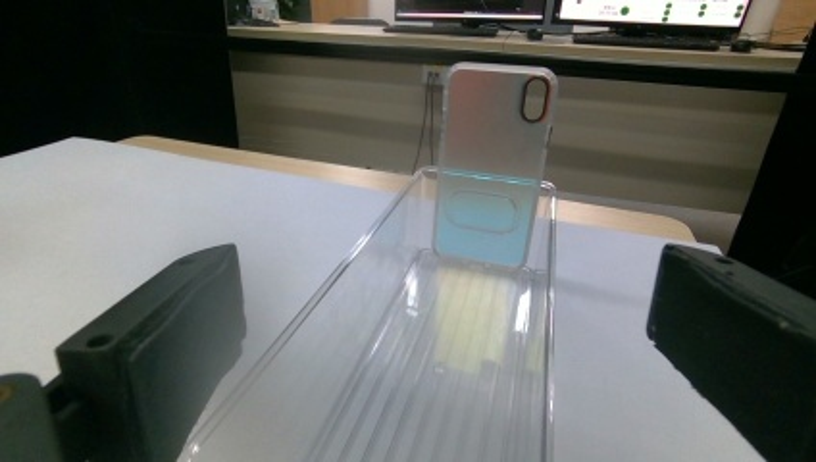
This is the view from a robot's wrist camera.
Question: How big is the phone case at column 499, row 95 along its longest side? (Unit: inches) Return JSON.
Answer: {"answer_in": 5.7}

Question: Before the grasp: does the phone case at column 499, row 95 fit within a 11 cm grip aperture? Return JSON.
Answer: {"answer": true}

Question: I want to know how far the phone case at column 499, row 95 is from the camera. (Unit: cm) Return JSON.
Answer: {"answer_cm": 27.7}

